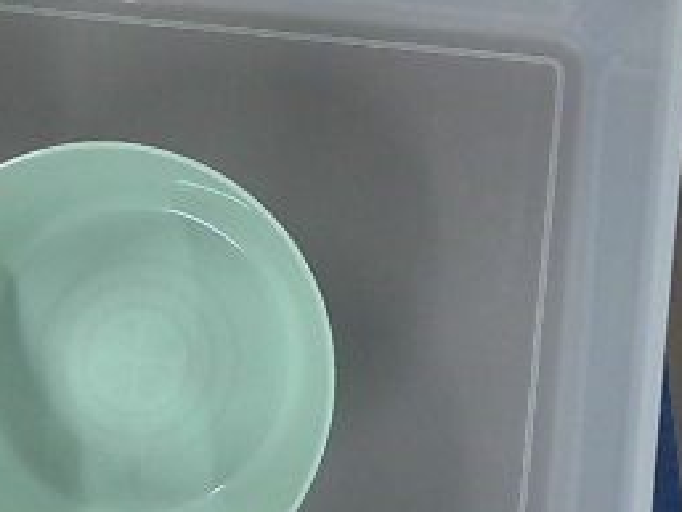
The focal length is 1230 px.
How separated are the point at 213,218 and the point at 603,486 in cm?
13.2

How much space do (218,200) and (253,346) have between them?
1.95 inches

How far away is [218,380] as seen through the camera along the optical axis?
14.37 inches

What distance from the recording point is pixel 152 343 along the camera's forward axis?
36.6 cm

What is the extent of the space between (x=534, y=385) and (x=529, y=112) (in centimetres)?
7.9

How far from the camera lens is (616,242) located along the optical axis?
0.305m

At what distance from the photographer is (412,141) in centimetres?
36.0

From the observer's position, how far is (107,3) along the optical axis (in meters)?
0.365

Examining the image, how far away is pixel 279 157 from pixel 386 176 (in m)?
0.032

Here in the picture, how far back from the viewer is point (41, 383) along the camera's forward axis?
36.8 centimetres

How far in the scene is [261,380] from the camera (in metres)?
0.363

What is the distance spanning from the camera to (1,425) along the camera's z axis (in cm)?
36.9

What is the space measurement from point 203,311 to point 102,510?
0.063m

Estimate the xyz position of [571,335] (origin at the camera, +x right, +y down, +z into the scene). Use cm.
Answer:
(6.6, 2.3, 35.7)

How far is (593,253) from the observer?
0.351 meters

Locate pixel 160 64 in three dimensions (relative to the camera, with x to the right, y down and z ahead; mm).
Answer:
(-53, -57, 365)

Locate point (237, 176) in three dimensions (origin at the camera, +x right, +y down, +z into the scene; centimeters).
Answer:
(-3.0, -2.4, 36.5)
